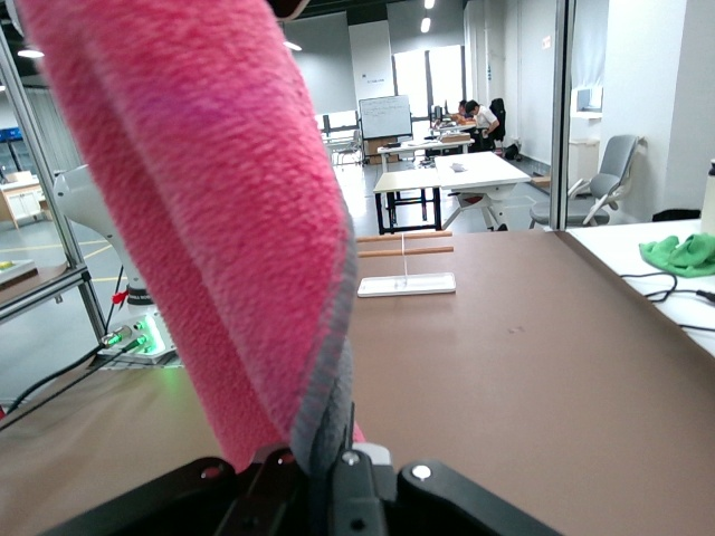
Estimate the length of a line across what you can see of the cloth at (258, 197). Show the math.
Actual size ~ 7.0 cm
Edges: (132, 257), (329, 164)
Apparent size = sqrt((329 - 132)**2 + (257 - 164)**2) = 218 px
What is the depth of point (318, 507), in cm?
11.2
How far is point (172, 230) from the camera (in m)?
0.132
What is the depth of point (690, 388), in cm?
61.1
